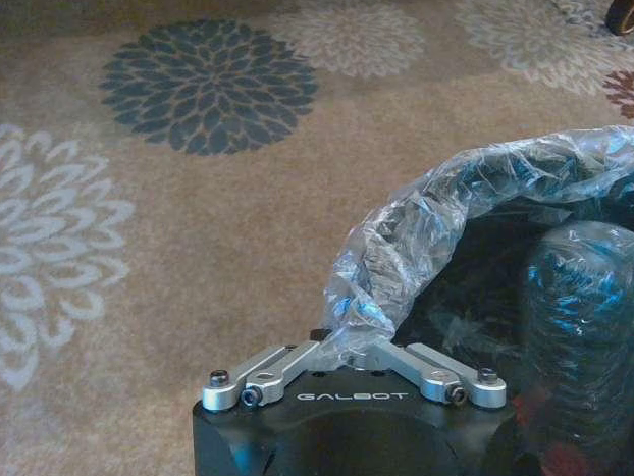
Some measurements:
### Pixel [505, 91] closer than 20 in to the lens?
no

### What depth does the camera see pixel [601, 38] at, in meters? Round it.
1.00 m

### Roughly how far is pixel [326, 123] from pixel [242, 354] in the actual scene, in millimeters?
423 mm

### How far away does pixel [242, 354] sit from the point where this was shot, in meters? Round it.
0.48 m

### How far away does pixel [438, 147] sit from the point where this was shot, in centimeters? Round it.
71 cm

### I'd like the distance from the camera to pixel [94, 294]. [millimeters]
494 mm

